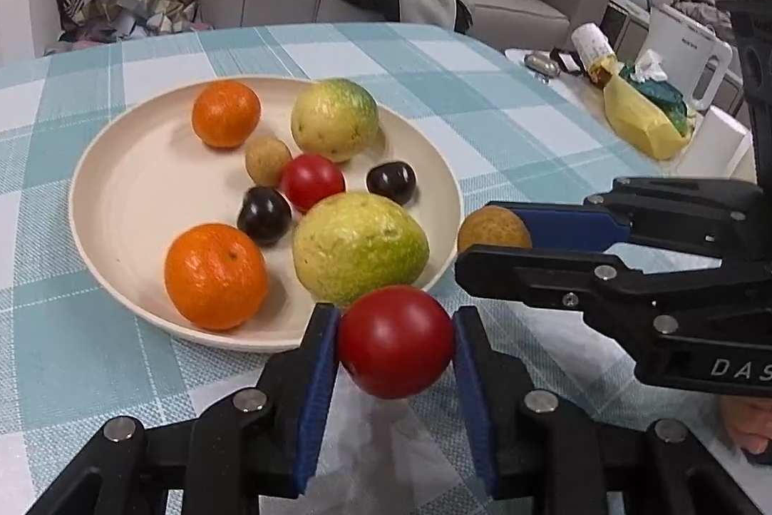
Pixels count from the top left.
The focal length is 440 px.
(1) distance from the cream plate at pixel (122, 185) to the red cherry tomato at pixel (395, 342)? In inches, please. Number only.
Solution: 7
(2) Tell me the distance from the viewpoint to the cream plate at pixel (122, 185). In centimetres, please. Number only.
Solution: 20
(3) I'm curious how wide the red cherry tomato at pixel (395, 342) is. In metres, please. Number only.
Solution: 0.03
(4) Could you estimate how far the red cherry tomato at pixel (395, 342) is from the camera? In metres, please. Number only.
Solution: 0.10
